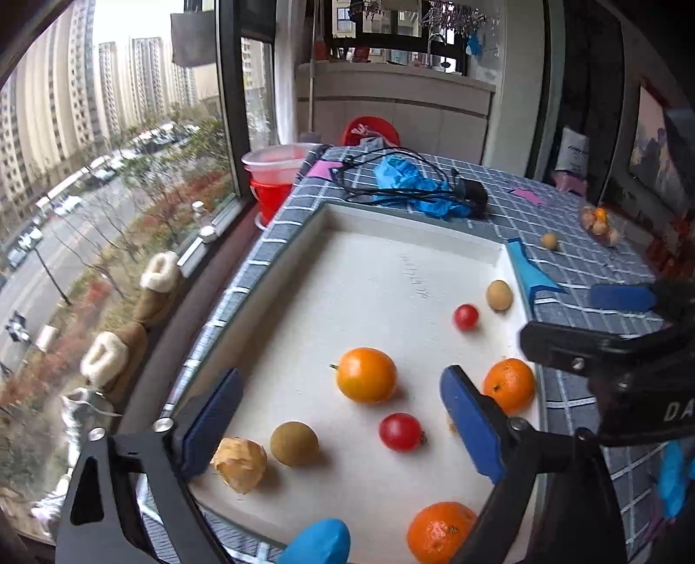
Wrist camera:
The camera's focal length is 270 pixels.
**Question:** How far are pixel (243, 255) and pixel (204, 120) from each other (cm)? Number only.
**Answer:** 67.3

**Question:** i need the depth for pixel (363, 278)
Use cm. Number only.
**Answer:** 23.8

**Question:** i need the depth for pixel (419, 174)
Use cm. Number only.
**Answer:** 37.4

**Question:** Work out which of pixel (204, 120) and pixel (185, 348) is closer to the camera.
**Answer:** pixel (185, 348)

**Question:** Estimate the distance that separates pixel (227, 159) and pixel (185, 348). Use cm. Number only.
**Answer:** 89.8

